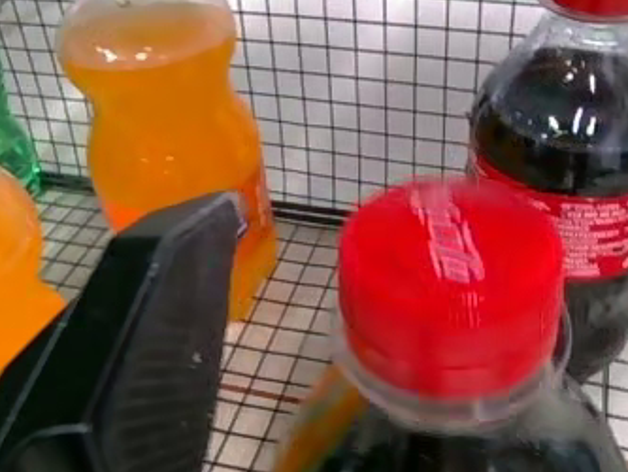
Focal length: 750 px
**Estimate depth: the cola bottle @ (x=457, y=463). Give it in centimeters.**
approximately 9.4cm

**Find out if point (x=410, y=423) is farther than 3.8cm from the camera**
yes

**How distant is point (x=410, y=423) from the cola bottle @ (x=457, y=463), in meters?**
approximately 0.008m

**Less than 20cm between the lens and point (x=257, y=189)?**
no

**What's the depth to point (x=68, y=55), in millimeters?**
approximately 235mm

